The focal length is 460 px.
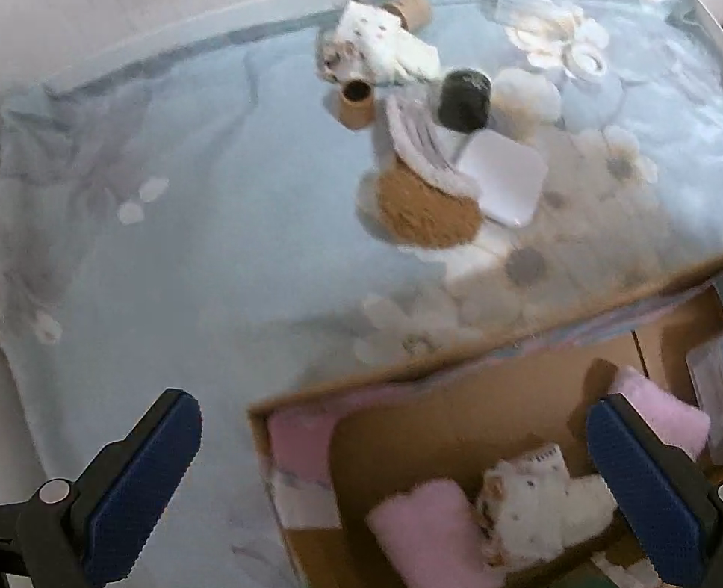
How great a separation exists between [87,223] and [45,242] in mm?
41

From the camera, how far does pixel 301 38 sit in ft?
1.030

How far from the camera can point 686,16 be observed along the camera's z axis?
0.308 m

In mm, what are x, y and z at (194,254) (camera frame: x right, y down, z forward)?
(-110, -26, 287)

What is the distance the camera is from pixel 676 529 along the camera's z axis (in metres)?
0.061

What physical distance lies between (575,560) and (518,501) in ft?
0.285

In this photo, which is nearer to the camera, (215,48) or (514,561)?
(514,561)

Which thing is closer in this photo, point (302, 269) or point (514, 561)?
point (514, 561)

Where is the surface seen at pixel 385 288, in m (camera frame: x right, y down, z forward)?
(0.014, -0.003, 0.280)

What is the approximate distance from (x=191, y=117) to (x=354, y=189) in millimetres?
138

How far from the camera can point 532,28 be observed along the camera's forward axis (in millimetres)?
334

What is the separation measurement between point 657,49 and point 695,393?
1.085ft

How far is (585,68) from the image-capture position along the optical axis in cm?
32.5

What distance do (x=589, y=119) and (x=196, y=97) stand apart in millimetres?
302

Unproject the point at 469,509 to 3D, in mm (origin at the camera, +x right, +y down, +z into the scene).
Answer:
(59, 122, 234)

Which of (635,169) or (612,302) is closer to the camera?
(612,302)

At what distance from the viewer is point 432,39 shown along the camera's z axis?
325 millimetres

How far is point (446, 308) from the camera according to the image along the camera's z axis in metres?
0.275

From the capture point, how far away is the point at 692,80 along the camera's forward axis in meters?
0.327

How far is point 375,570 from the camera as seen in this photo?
0.241 metres

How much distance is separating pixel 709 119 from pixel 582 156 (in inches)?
6.80
